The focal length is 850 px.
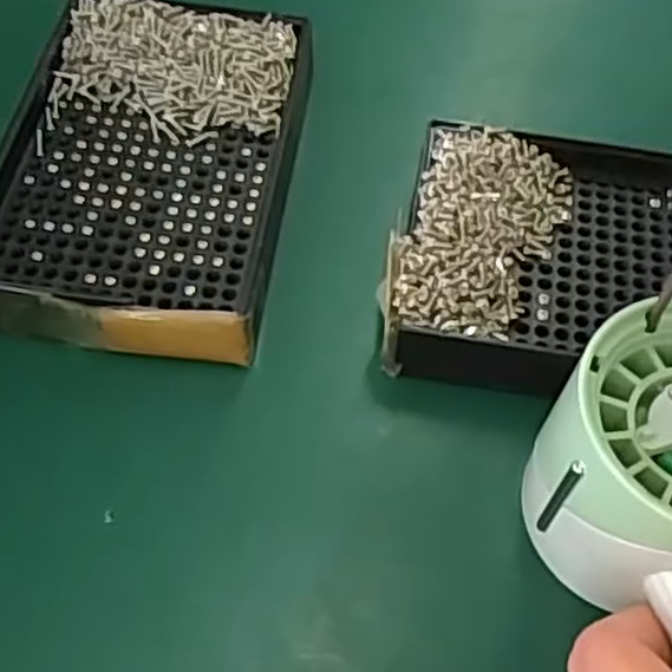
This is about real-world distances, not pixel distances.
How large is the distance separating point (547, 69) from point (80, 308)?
0.704 feet

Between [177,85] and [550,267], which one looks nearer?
[550,267]

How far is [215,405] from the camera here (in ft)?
0.860

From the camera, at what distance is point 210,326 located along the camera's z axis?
0.249 meters

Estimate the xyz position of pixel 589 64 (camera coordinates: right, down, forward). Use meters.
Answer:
(0.105, -0.112, 0.351)

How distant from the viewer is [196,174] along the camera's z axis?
29.0 cm

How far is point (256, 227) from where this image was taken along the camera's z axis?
279mm

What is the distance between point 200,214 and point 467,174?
8.7 centimetres

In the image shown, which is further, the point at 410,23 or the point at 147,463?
the point at 410,23

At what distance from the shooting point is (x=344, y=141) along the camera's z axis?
1.058ft

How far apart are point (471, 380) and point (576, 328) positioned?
0.036 metres

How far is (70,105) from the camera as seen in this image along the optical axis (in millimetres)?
305

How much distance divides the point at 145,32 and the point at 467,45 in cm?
13.0

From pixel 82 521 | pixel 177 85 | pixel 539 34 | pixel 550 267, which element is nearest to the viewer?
pixel 82 521

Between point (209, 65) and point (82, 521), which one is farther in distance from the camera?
point (209, 65)

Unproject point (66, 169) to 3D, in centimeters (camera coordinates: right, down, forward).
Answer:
(-8.9, -5.5, 28.9)

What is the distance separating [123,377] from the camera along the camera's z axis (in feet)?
0.863

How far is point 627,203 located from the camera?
288mm

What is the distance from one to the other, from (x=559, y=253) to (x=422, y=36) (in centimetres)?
13.5

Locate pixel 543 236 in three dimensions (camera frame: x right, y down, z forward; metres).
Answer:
(0.068, -0.032, 0.277)

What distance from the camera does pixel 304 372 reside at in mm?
266

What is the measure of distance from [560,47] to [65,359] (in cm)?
23.6

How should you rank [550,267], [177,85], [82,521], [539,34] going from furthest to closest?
1. [539,34]
2. [177,85]
3. [550,267]
4. [82,521]
